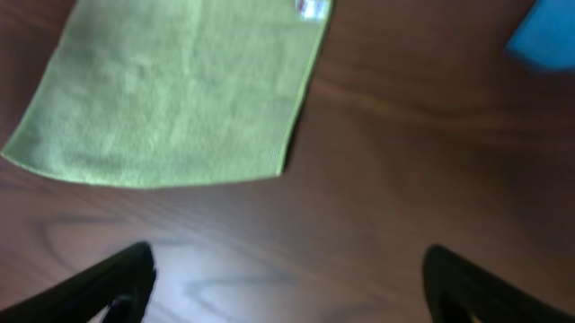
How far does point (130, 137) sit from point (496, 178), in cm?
About 38.1 centimeters apart.
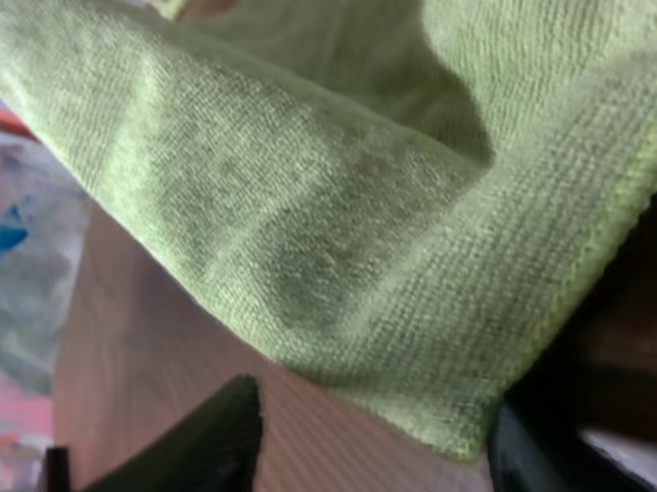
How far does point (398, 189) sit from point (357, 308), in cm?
About 2.6 centimeters apart.
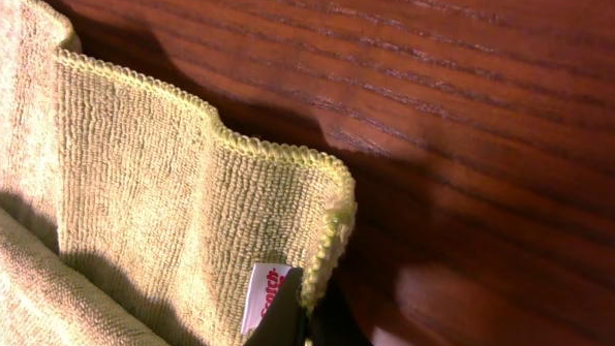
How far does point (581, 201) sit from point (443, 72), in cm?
About 4.0 centimeters apart.
